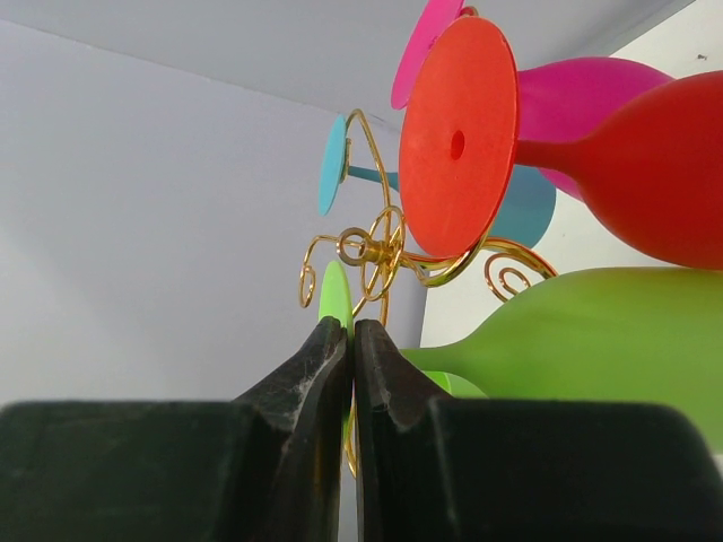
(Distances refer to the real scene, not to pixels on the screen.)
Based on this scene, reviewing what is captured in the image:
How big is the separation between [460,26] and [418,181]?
0.173 feet

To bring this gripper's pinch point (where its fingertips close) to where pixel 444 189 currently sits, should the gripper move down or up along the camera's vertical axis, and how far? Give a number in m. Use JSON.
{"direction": "up", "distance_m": 0.045}

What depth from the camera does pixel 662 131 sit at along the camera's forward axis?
14.6 cm

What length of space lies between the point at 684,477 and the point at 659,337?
0.423 feet

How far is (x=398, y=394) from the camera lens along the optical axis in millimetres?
80

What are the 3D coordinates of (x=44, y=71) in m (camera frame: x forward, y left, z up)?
(0.718, 0.514, 0.321)

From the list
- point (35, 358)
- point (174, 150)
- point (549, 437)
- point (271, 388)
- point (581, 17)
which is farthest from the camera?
point (174, 150)

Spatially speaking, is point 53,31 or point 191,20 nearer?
point 191,20

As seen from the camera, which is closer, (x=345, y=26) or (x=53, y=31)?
(x=345, y=26)

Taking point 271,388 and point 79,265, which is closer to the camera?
point 271,388

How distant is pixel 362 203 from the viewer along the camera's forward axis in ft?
2.940

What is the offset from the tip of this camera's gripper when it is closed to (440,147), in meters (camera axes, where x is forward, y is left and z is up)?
(0.002, -0.030, 0.060)

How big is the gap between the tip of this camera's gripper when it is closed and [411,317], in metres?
0.773

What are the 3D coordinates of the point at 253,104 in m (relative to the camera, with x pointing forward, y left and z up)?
(0.833, 0.198, 0.308)

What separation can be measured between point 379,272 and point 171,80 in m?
0.711

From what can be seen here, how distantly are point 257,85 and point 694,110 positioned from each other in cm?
78.8

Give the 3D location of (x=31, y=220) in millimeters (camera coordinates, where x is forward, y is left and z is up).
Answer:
(698, 521, 75)

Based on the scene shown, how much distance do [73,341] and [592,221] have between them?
2.554ft

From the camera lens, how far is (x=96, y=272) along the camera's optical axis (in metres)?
0.723

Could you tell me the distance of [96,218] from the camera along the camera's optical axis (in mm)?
729

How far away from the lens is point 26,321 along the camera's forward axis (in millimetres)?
687

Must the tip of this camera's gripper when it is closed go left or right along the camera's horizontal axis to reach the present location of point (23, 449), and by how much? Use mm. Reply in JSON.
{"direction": "left", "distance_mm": 21}

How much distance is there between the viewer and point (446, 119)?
147 mm

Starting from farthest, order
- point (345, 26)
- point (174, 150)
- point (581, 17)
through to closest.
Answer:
point (174, 150) → point (345, 26) → point (581, 17)

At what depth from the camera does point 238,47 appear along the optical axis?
70.9 centimetres

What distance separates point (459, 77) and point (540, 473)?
0.134 m

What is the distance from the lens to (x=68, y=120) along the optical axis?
0.725 metres
